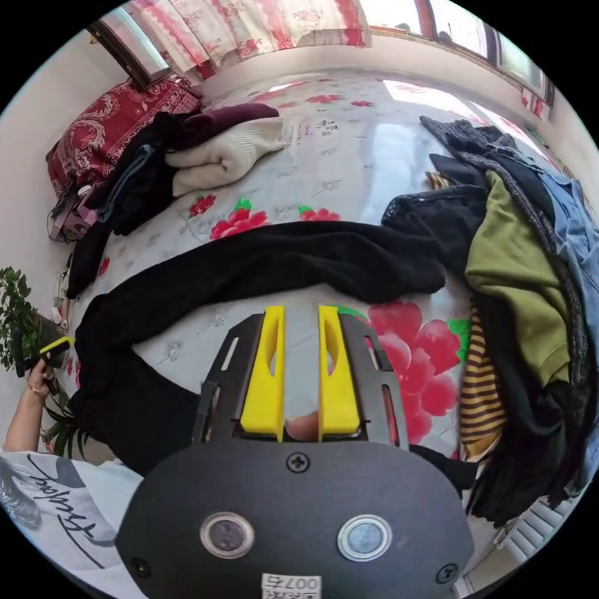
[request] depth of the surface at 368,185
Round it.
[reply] 0.32 m.
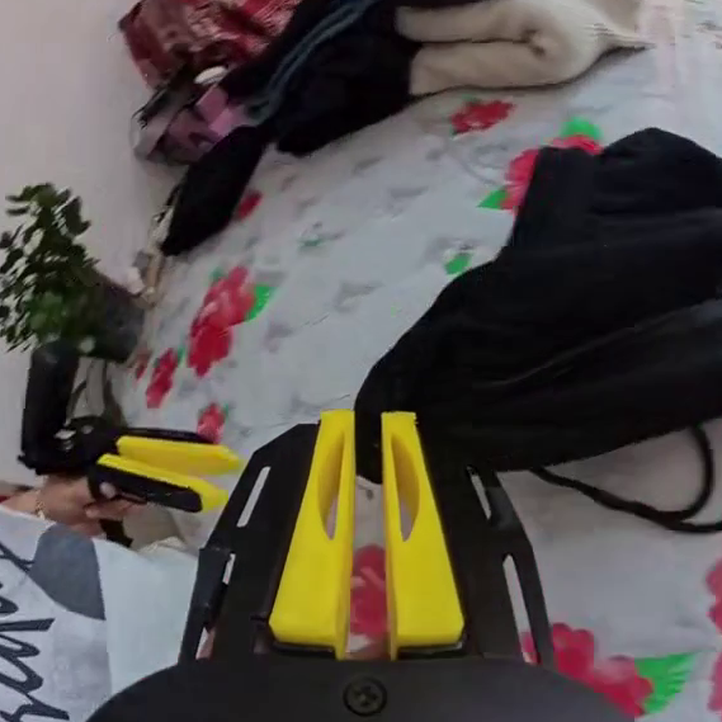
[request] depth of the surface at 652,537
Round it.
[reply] 0.14 m.
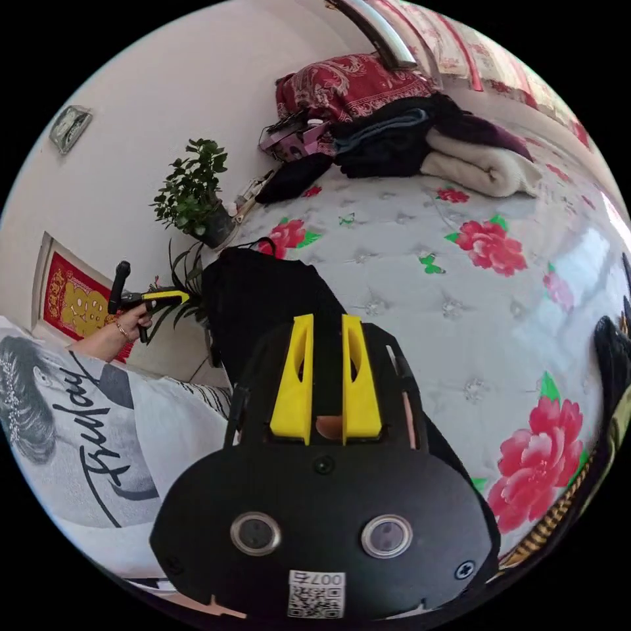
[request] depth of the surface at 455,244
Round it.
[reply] 0.24 m.
